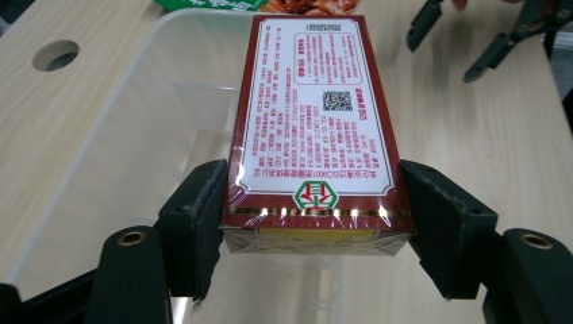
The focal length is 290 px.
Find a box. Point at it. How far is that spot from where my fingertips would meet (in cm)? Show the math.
Where the fingertips would meet: at (311, 181), depth ≈ 11.4 cm
Box: at (316, 196), depth ≈ 8.3 cm
Forward = object depth - fingertip depth = 8.3 - 11.4 = -3.1 cm
Right of the fingertips ≈ -0.1 cm
Down from the fingertips ≈ 0.2 cm
Total distance = √(forward² + right² + down²) = √((-3.1)² + (-0.1)² + 0.2²) = 3.1 cm
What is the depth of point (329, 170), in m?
0.087
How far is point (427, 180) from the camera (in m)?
0.078
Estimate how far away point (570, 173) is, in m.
0.235
